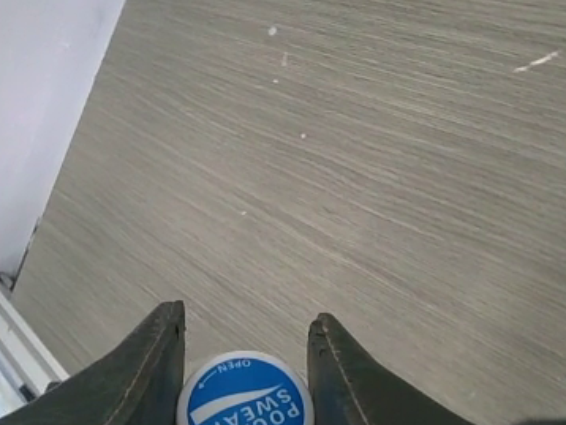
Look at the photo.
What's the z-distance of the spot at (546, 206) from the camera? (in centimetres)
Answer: 32.9
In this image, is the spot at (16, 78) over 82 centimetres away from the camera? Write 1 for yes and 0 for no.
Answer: 0
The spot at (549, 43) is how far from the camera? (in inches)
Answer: 13.6
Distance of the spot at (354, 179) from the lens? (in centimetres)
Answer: 40.7
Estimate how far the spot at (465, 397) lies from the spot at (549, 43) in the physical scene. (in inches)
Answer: 7.8
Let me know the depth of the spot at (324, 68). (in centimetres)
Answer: 44.2
